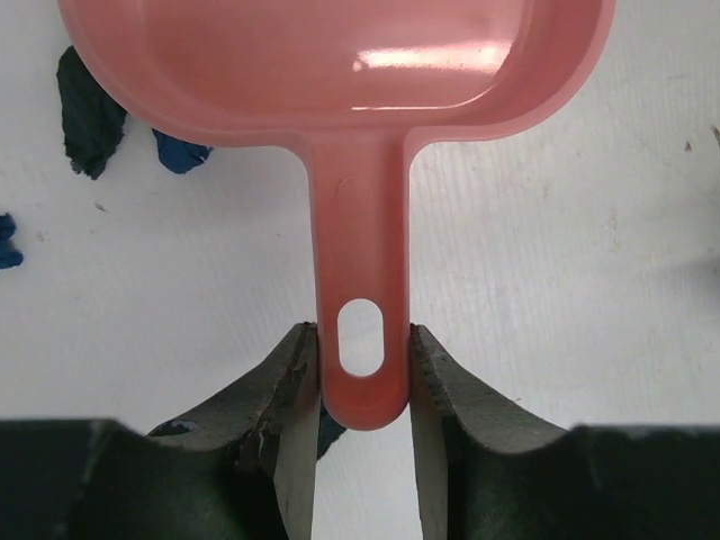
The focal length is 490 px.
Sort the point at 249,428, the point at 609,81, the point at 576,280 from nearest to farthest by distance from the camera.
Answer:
the point at 249,428 → the point at 609,81 → the point at 576,280

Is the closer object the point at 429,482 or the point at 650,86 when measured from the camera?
the point at 429,482

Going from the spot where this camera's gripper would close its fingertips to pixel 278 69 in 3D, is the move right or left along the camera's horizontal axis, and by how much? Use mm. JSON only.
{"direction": "left", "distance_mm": 23}

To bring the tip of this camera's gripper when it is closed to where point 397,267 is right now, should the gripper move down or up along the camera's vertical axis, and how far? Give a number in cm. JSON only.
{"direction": "up", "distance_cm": 2.1}

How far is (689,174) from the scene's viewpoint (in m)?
0.258

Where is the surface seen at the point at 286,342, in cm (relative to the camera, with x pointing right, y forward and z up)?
(-1.8, 12.2, -1.8)

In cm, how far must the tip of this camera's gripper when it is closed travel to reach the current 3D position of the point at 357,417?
2.5

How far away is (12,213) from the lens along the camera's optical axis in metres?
0.255

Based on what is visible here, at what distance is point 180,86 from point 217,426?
92 millimetres

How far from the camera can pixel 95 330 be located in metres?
0.273

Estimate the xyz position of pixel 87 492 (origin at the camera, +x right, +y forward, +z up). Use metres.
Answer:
(-0.018, 0.032, -0.014)

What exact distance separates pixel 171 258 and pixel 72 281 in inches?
2.19

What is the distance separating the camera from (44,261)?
262 millimetres

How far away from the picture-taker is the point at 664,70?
245mm

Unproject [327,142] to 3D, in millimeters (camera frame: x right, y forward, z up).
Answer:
(-7, 113, 29)

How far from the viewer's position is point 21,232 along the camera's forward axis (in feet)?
0.846

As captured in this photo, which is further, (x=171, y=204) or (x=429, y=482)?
(x=171, y=204)

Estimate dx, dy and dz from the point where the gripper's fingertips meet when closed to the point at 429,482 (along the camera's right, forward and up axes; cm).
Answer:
(1.0, -6.6, -1.6)

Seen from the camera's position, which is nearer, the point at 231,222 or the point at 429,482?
the point at 429,482

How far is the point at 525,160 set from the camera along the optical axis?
0.838 ft

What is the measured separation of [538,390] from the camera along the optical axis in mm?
289

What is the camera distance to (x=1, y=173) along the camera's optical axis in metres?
0.250

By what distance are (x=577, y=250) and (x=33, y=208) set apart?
0.291m

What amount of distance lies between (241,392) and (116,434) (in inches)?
2.31

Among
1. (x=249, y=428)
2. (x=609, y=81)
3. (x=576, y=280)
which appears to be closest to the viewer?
(x=249, y=428)

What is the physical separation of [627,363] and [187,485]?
300 mm

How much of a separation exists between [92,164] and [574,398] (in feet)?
0.965
